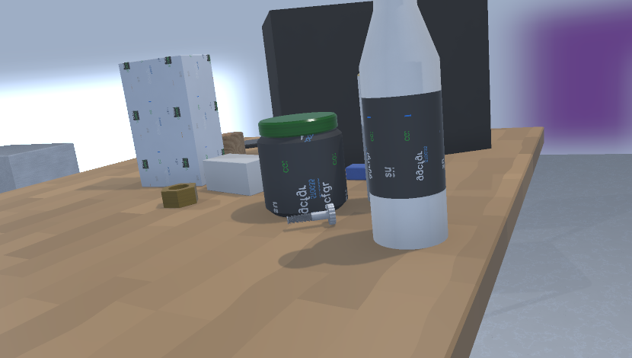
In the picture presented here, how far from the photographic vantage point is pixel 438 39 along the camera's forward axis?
659 millimetres

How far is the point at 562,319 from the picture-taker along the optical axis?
1.906 meters

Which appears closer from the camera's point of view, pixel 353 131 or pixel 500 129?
pixel 353 131

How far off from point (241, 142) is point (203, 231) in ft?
1.017

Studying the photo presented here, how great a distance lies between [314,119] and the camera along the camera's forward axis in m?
0.452

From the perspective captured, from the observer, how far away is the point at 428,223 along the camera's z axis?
35.8cm

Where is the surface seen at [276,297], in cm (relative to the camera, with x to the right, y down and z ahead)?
(-2.6, 7.6, 30.8)

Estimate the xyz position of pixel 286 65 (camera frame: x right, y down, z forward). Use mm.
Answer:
(-39, -150, 633)

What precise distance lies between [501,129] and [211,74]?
51.6cm

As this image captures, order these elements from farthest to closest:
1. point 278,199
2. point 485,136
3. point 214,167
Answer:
point 485,136 > point 214,167 > point 278,199

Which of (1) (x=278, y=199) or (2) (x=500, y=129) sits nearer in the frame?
(1) (x=278, y=199)

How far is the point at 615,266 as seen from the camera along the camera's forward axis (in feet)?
7.528

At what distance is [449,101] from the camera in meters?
0.679

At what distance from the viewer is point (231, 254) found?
0.393 m

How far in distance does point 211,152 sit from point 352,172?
0.701 ft

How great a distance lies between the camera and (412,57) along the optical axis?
0.331m

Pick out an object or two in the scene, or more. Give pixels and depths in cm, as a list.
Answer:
- block (355, 172): 59.6 cm
- jar (301, 163): 45.2 cm
- box (172, 117): 65.0 cm
- bolt (315, 215): 43.3 cm

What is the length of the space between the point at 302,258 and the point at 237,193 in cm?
24.5
